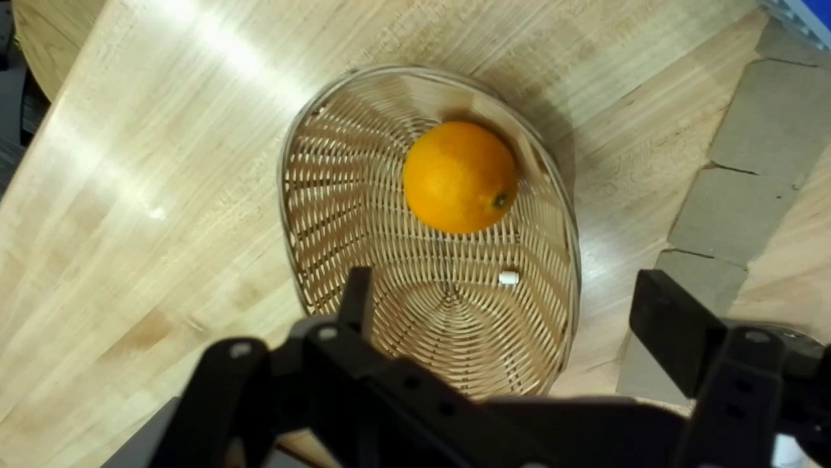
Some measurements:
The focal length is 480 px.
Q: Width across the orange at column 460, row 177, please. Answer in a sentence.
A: The real-world width of the orange at column 460, row 177 is close to 5.6 centimeters.
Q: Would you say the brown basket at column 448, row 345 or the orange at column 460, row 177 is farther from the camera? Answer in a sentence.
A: Of the two, the brown basket at column 448, row 345 and the orange at column 460, row 177, the farther is the brown basket.
